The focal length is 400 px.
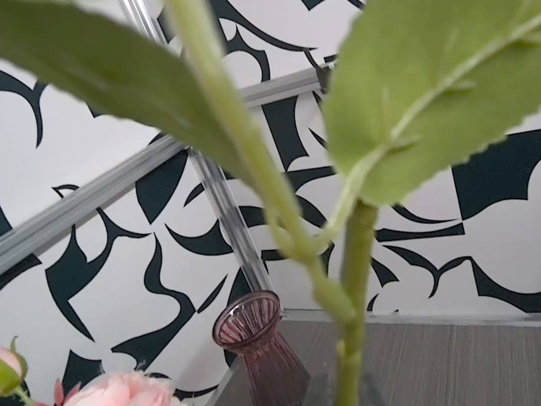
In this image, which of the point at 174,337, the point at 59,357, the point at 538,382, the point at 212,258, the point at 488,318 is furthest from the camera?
the point at 212,258

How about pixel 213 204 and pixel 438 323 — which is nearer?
pixel 438 323

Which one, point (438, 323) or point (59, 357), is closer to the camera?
point (59, 357)

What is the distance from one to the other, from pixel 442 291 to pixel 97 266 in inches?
23.60

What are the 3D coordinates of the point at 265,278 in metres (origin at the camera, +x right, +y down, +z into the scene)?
(-0.002, 0.158, 0.937)

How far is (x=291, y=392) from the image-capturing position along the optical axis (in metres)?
0.583

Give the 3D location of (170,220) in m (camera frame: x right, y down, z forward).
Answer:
(-0.177, 0.026, 0.788)

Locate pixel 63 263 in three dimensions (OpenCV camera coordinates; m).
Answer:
(-0.287, 0.077, 0.635)

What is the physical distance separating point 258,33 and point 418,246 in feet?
1.484

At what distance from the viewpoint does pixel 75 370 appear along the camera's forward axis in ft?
2.096

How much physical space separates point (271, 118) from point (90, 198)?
31.1 centimetres

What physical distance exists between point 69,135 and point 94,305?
24.2 centimetres

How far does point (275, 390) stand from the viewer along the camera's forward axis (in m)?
0.575

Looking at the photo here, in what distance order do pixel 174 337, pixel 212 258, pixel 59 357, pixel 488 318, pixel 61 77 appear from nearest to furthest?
pixel 61 77 → pixel 59 357 → pixel 488 318 → pixel 174 337 → pixel 212 258

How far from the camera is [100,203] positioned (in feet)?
2.123

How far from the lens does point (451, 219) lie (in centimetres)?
64.8

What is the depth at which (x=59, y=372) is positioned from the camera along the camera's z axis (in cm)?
62.4

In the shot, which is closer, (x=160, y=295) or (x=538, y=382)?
(x=538, y=382)

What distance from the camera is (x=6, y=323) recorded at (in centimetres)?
57.8

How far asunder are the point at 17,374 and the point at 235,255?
0.642m

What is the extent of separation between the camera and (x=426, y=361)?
63.3cm

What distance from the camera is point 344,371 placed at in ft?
0.248

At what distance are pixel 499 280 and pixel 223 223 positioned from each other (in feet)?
1.846
